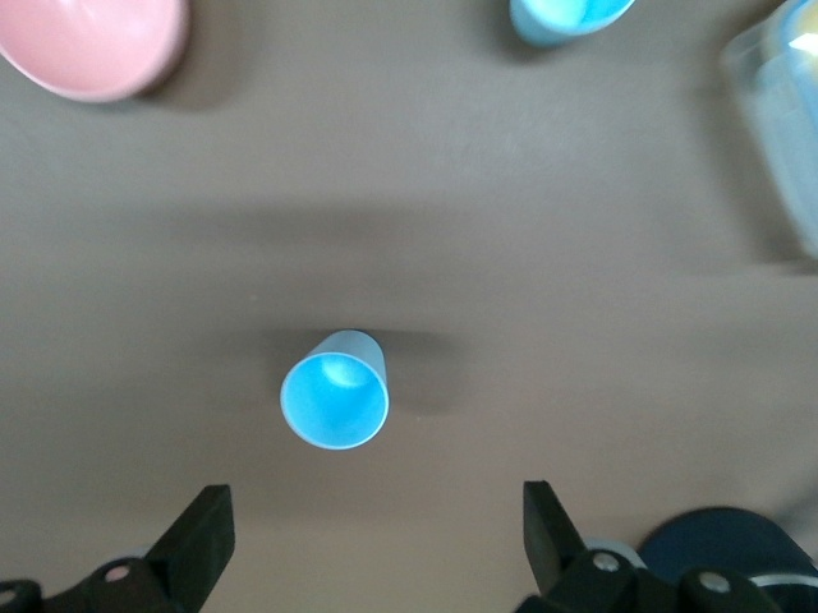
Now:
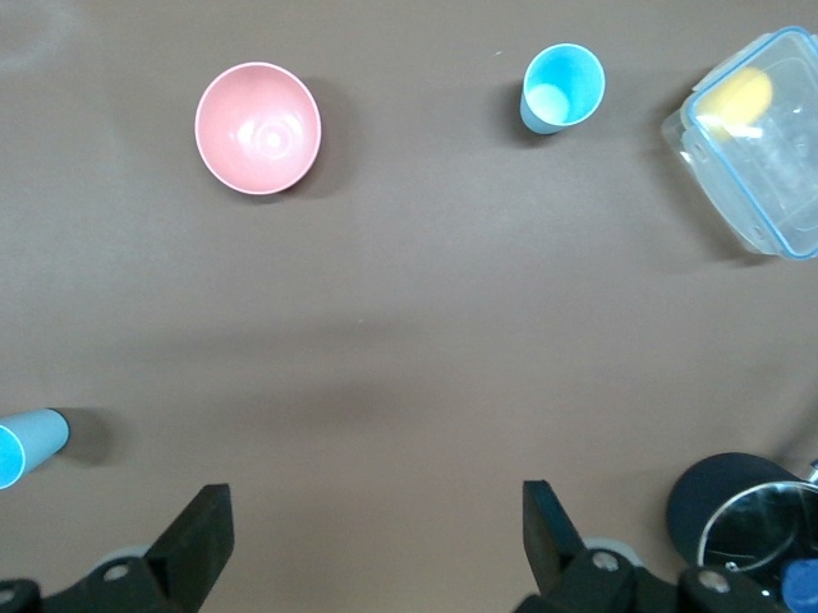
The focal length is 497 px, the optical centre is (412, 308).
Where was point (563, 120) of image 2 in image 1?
[573, 24]
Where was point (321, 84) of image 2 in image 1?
out of view
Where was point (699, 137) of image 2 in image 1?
[791, 73]
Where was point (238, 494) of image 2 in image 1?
[94, 498]
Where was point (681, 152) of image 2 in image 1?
[747, 96]
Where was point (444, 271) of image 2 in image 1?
[374, 239]
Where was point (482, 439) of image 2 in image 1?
[409, 463]
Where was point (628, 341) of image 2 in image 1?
[618, 359]
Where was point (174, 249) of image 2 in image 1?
out of view
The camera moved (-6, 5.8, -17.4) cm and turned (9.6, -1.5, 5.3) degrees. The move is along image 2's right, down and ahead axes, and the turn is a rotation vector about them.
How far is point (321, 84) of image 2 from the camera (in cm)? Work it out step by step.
In image 1: out of view, so can't triangulate
Depth by eye ≈ 56.5 cm
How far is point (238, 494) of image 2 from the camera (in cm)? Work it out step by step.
In image 1: (94, 498)
Lens distortion: small
Corrected for the turn = (94, 498) rotated by (-9.6, 1.5, -5.3) degrees = (109, 628)
Shift in y = 628 − 494 = 134 px
Pixels from centre = 628 − 308 = 320 px
Depth = (focal length × move down − pixels from centre × move ahead) ÷ shift = (497 × 5.8 − 320 × (-17.4)) ÷ 134 = (2882.6 − (-5568)) ÷ 134 = 8450.6 ÷ 134 = 63.1 cm
